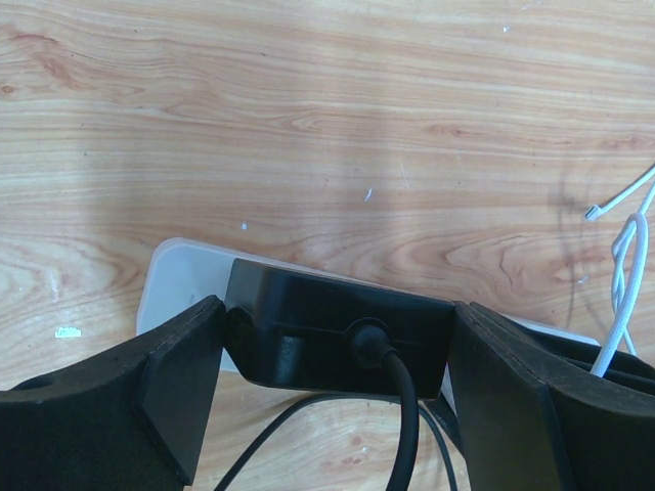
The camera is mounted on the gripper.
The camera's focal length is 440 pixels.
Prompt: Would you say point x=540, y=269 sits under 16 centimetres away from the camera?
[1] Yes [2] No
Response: 2

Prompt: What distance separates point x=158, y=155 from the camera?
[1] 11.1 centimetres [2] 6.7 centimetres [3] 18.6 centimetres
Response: 3

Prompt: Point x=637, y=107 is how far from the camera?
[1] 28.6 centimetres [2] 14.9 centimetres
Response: 1

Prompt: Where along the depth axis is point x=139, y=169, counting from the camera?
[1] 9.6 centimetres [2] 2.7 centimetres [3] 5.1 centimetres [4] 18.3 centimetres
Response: 4

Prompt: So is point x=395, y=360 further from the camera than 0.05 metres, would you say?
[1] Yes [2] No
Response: 1

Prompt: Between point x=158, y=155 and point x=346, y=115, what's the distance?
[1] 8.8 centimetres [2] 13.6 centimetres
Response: 1

